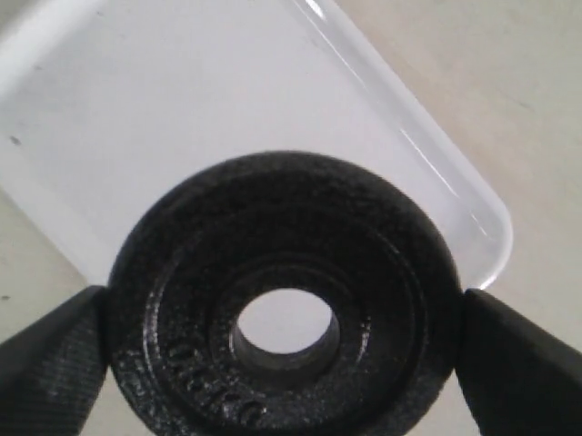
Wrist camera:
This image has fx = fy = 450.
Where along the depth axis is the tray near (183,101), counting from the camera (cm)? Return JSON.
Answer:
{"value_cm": 24.6}
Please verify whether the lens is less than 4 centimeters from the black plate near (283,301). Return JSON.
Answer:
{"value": false}
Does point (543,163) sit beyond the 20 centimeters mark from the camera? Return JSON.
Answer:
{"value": true}
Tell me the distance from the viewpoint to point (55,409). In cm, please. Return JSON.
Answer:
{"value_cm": 8.0}
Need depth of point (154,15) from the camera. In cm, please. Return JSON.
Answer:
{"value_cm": 24.3}
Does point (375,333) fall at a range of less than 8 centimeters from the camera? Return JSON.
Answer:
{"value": false}
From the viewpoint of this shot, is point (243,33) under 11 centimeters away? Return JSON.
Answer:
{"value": false}
